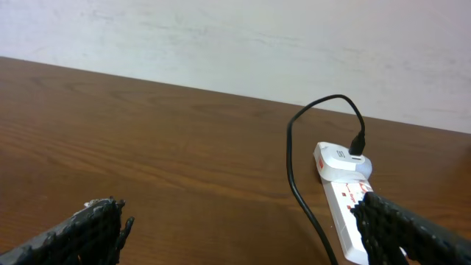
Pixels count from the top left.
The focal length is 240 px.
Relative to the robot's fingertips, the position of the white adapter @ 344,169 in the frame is higher.
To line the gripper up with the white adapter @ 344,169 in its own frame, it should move 0.151m to the right and 0.112m down.
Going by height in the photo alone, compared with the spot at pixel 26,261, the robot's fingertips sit higher.
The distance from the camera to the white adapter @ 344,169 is 0.326m.
